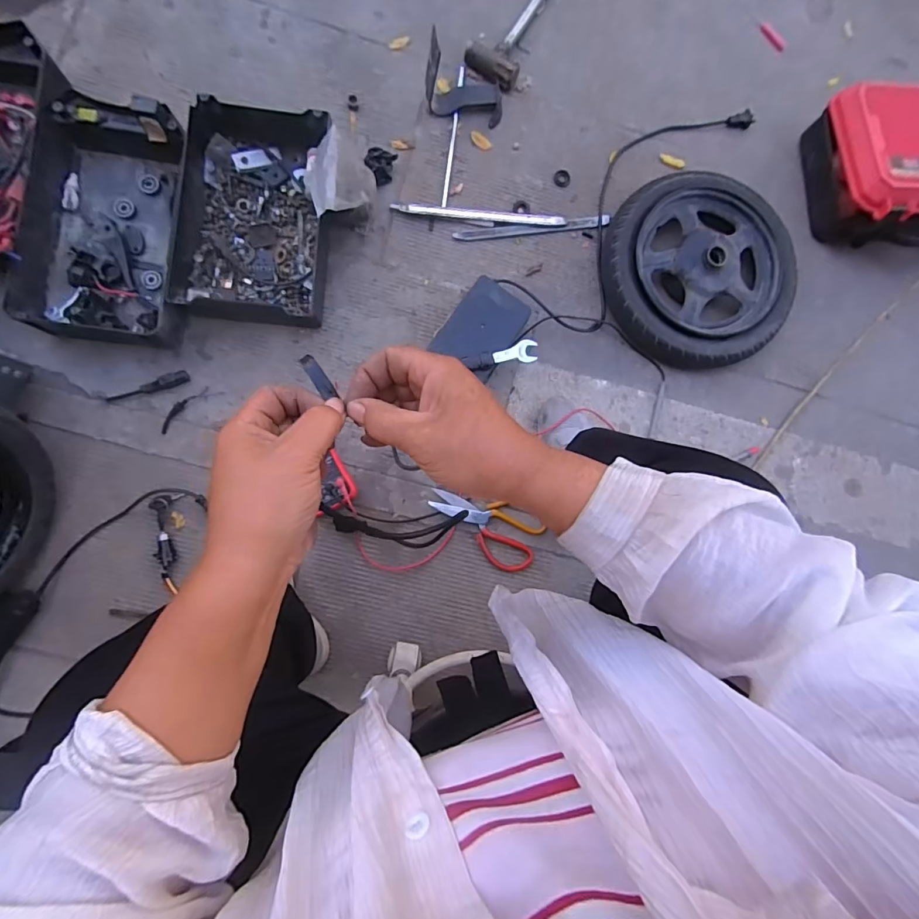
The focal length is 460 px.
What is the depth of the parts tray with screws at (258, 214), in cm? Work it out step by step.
Edges: (245, 105), (245, 321)
True span across the view: about 35.0 cm
Span in the image = 321 - 105 = 216 px
Depth = focal length * true span / span in the image = 460 * 35.0 / 216 = 74.5 cm
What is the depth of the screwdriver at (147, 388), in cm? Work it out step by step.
Edges: (106, 402), (189, 374)
True span across the view: about 14.0 cm
Span in the image = sqrt((189 - 106)^2 + (402 - 374)^2) = 88 px
Depth = focal length * true span / span in the image = 460 * 14.0 / 88 = 73.2 cm
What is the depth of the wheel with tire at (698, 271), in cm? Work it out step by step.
Edges: (698, 171), (698, 370)
True span across the view: about 35.6 cm
Span in the image = 370 - 171 = 199 px
Depth = focal length * true span / span in the image = 460 * 35.6 / 199 = 82.3 cm
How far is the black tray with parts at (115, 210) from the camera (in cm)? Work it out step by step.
Edges: (86, 96), (86, 339)
True span across the view: about 37.8 cm
Span in the image = 339 - 96 = 243 px
Depth = focal length * true span / span in the image = 460 * 37.8 / 243 = 71.6 cm
